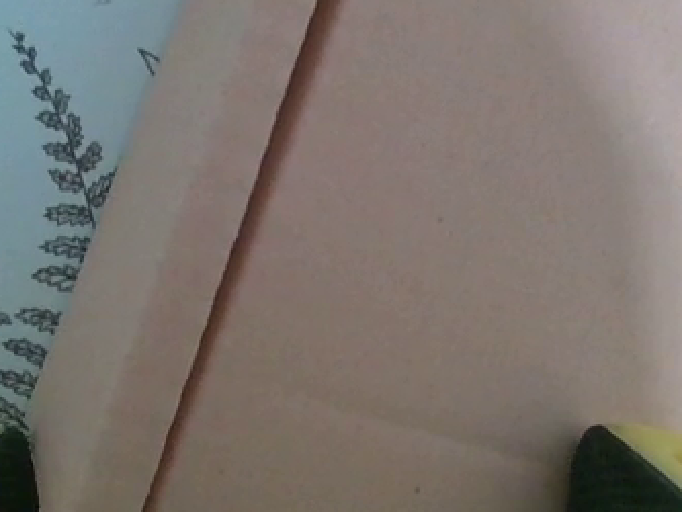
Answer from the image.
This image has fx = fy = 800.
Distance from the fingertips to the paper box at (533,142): 49mm.
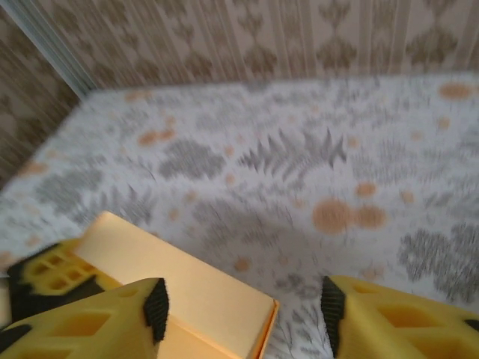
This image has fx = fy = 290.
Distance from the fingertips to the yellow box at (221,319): 99mm.
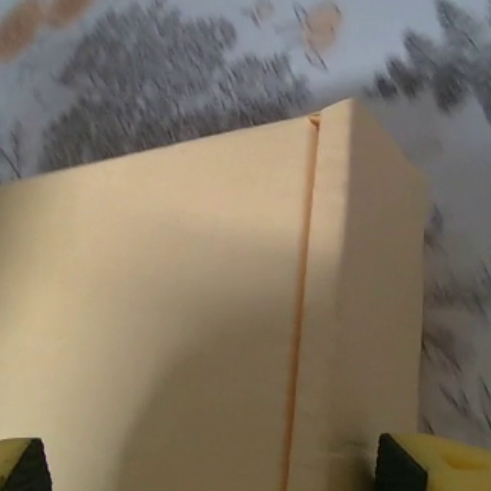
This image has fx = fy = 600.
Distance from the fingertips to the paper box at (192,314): 27mm.
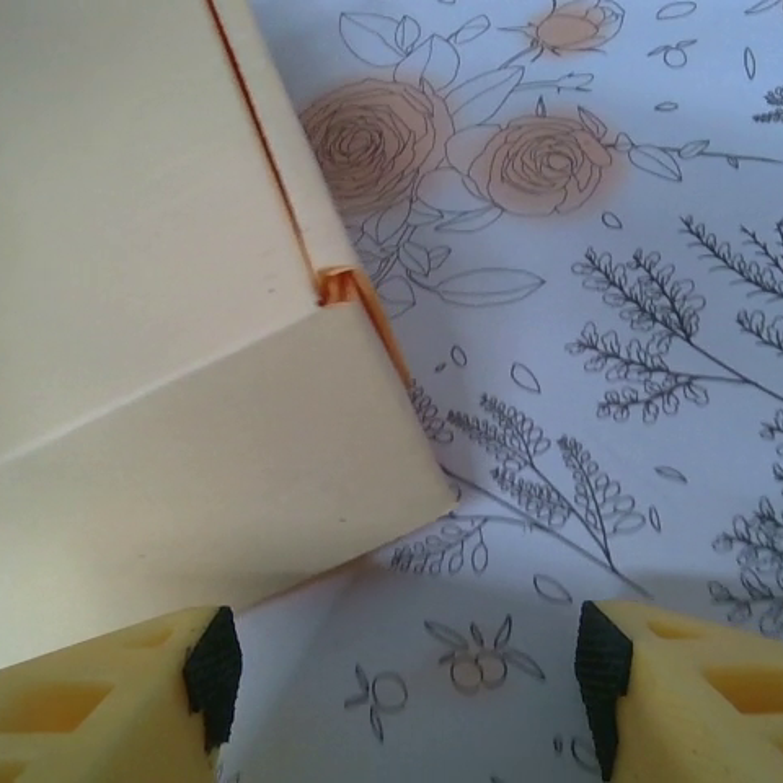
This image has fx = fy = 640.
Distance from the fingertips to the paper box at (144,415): 49mm.
